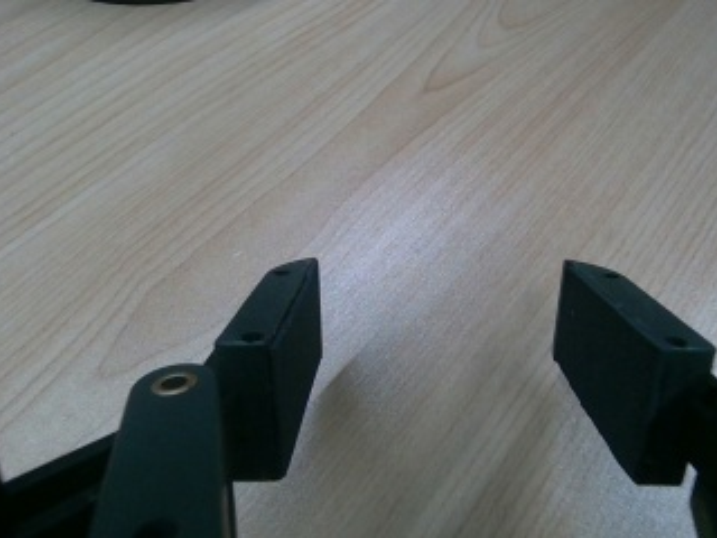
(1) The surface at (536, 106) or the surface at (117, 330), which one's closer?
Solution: the surface at (117, 330)
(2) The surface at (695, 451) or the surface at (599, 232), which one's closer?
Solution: the surface at (695, 451)
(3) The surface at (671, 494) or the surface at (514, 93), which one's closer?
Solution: the surface at (671, 494)
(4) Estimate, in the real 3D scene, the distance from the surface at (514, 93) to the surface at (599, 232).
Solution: 0.059 m
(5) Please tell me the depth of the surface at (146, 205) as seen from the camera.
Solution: 0.146 m
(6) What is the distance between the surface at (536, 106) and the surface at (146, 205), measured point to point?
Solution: 0.125 m
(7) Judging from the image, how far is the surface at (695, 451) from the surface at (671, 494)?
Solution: 0.040 m
